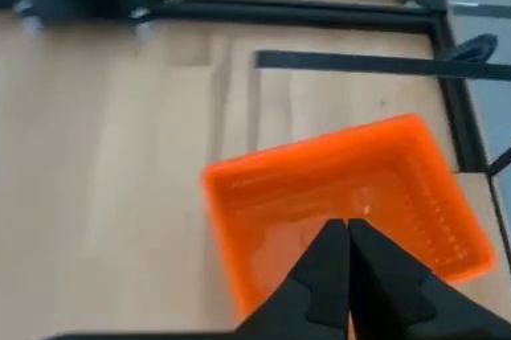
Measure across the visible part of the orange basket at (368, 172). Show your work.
Real size ≈ 15.9 cm
Edges: (219, 249), (461, 191)
Size in pixels = √((461 - 219)² + (249 - 191)²) = 249 px
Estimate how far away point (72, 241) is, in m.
0.341
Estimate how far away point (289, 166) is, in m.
0.281
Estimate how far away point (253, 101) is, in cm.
42.4
